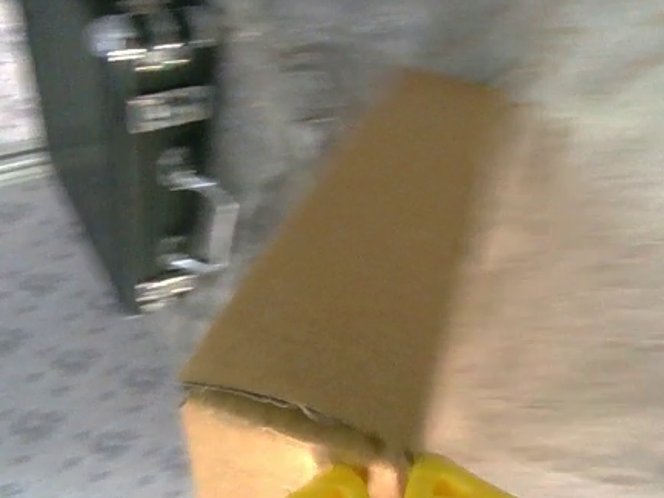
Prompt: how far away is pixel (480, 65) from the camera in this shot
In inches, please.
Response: 7.6 in

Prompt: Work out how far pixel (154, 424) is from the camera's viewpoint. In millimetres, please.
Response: 755 mm

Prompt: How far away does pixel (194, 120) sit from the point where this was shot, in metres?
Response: 0.375 m

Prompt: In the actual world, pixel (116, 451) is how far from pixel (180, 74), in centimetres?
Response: 54.5 cm

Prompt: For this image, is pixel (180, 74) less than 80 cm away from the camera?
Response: Yes

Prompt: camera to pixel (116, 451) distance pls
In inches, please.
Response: 28.7 in

